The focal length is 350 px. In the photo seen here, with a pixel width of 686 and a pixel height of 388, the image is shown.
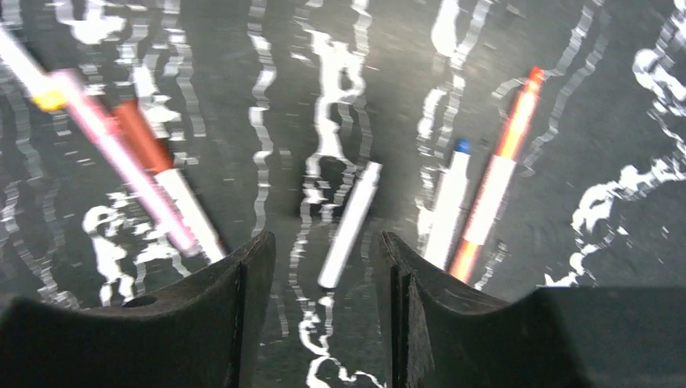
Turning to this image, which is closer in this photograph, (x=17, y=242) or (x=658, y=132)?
(x=658, y=132)

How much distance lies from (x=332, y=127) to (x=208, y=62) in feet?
0.240

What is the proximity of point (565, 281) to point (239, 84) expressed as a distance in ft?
0.711

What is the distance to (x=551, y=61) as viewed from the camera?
0.171 metres

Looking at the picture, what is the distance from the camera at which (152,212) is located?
0.210m

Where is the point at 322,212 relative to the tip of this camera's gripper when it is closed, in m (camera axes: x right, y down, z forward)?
(-0.004, -0.008, 0.053)

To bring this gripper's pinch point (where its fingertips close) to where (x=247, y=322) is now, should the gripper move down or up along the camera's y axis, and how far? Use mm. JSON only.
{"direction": "down", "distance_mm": 21}

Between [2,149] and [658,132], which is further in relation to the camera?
[2,149]

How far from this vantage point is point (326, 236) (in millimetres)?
206

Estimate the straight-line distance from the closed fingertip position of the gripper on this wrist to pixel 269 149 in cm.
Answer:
7.0

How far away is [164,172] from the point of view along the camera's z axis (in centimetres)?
19.7

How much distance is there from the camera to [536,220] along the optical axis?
0.195 meters

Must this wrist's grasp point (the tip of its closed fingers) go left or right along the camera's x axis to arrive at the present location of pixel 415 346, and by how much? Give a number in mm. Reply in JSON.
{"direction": "right", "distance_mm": 25}

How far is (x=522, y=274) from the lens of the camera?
0.674 feet

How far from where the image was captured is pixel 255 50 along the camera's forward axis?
7.04 inches

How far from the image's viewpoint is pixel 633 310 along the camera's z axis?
0.033 meters

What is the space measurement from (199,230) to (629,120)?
23.9 centimetres

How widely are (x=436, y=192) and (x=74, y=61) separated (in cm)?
20.8

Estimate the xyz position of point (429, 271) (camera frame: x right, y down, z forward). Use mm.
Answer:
(24, 20, 96)

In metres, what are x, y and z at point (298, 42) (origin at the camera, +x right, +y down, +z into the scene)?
(-0.023, -0.078, 0.176)

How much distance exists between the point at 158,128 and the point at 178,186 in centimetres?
3.4

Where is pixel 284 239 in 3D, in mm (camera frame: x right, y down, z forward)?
(-35, 25, 209)

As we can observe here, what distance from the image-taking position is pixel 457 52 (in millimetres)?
173

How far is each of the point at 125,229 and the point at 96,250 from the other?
2.6 cm

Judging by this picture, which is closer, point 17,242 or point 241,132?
point 241,132
